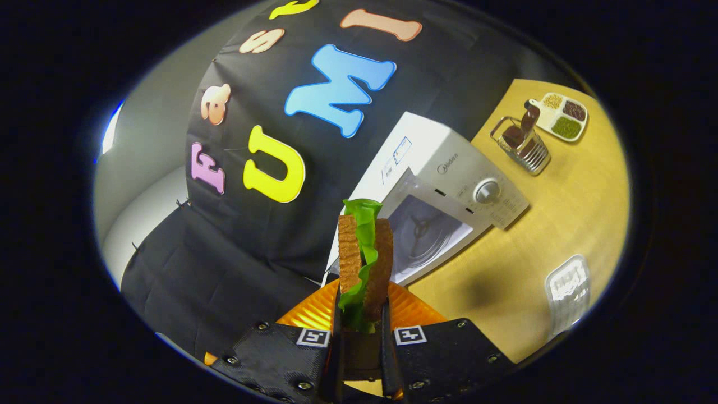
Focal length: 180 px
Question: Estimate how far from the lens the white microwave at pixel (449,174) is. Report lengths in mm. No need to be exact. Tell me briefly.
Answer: About 205mm from the camera.

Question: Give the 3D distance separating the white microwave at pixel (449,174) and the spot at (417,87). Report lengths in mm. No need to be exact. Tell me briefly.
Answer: About 423mm.

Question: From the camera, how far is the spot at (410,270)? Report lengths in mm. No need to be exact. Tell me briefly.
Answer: About 443mm.

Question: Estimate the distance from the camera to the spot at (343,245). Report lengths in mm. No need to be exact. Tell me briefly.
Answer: 117mm from the camera.

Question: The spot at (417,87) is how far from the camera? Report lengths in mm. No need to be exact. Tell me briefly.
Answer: The spot at (417,87) sits about 414mm away.

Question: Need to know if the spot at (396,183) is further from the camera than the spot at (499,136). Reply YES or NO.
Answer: NO

